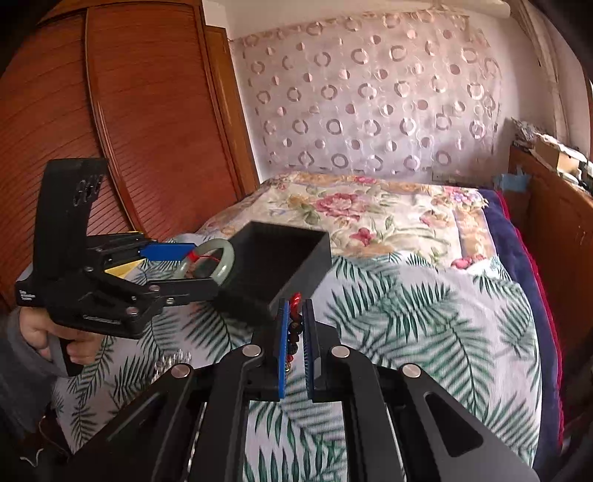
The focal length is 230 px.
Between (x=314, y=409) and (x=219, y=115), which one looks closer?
(x=314, y=409)

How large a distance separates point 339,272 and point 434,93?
6.083 ft

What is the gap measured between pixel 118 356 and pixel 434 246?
2.962 feet

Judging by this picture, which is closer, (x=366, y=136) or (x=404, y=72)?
(x=404, y=72)

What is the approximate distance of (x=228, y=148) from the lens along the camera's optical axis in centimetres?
124.4

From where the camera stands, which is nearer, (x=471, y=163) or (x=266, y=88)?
(x=471, y=163)

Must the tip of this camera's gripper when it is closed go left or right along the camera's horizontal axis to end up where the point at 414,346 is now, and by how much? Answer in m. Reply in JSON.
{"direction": "right", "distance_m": 0.116}

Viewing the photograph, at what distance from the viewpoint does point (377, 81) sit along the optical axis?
1.363m

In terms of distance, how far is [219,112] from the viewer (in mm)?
1105

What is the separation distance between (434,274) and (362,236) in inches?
22.99

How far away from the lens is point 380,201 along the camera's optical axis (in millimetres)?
1051

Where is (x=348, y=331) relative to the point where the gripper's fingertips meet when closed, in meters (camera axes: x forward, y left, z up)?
(0.093, -0.053, -0.048)

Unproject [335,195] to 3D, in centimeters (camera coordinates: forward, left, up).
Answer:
(119.0, -21.7, 29.5)

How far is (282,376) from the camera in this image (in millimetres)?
72

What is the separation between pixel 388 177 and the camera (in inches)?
72.42

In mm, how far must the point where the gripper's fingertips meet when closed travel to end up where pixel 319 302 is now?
138

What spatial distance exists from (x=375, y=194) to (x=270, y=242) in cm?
96.9

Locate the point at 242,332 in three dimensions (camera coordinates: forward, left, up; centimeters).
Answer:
(24.5, 6.1, -9.4)

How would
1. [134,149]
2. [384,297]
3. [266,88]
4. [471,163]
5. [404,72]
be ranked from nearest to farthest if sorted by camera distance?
[384,297] → [134,149] → [404,72] → [471,163] → [266,88]

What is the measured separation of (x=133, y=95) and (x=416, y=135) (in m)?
1.926

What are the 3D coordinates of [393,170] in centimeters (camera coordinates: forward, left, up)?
(178.4, -85.7, 69.8)

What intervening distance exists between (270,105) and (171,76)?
4.156 feet

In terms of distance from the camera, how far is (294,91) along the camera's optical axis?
168.8 cm

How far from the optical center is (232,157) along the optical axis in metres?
1.298

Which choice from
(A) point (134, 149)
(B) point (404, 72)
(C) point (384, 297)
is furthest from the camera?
(B) point (404, 72)

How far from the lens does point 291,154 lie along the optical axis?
2096mm

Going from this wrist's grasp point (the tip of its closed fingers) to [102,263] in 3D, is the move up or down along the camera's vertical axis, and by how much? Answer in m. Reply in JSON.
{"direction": "up", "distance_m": 0.025}
